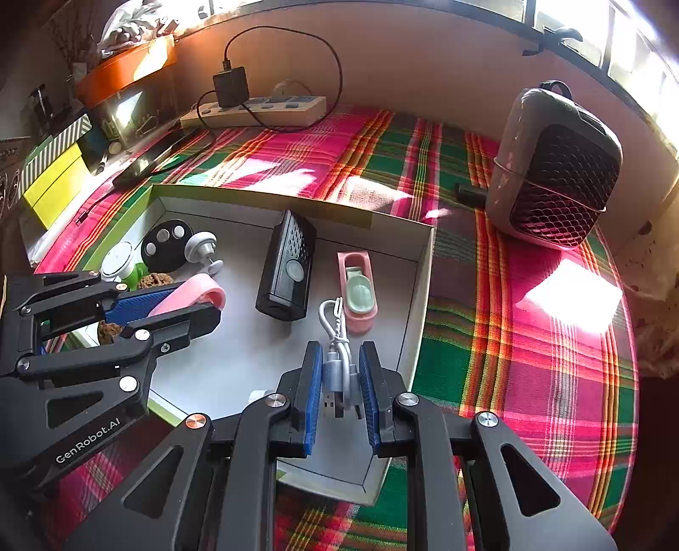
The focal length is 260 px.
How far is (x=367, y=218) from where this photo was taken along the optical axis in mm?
155

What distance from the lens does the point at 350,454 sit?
0.361ft

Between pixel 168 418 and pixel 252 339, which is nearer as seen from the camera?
pixel 168 418

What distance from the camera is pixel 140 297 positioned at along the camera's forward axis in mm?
108

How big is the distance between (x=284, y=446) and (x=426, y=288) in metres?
0.094

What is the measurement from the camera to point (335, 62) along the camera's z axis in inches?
12.20

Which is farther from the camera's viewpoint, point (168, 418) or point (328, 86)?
point (328, 86)

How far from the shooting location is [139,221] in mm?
181

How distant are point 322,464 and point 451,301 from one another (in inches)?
4.89

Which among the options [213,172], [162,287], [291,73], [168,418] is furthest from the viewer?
[291,73]

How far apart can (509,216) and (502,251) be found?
0.031 m

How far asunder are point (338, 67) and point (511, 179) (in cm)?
34.5

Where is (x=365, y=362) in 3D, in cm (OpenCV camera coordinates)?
(1.1, 3.2, 10.3)

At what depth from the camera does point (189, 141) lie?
315mm

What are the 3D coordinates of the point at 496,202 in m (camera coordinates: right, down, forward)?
(0.128, -0.066, 0.175)

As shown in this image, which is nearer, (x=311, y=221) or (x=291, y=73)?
(x=311, y=221)

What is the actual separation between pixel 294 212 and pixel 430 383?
0.430 ft

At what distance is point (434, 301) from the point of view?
0.159 m

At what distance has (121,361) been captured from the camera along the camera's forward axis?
0.071 meters

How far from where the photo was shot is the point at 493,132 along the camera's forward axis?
0.308 m

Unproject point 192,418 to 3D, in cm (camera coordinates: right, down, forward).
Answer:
(-4.5, 4.2, 6.5)

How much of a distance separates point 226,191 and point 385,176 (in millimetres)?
146

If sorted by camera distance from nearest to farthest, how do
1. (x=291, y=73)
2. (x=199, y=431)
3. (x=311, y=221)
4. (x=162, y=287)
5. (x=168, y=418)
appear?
(x=199, y=431), (x=168, y=418), (x=162, y=287), (x=311, y=221), (x=291, y=73)
